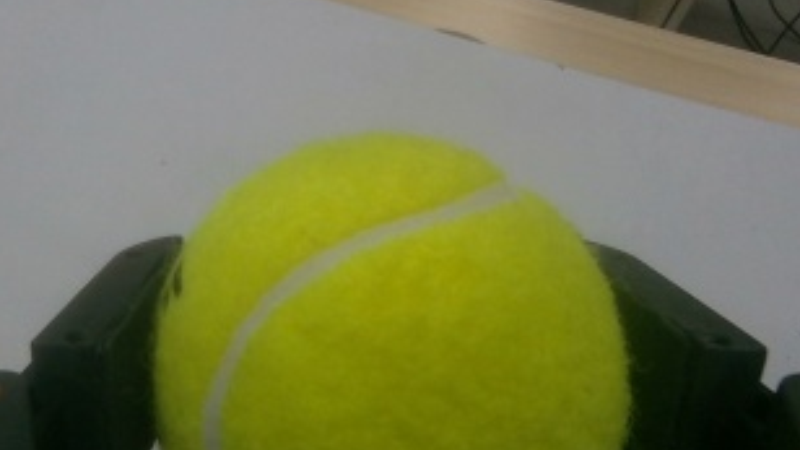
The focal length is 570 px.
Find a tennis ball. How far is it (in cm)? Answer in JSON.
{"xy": [393, 388], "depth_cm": 5.9}
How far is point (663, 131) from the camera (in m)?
0.222
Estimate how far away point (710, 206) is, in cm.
19.9
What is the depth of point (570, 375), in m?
0.063
